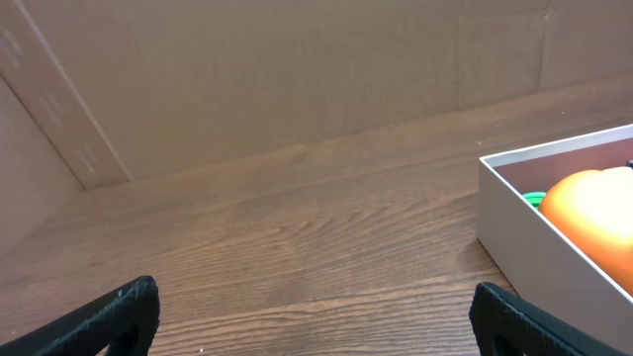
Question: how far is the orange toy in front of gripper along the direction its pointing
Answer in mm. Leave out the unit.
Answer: 111

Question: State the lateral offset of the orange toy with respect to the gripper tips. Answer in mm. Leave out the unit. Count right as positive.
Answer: 179

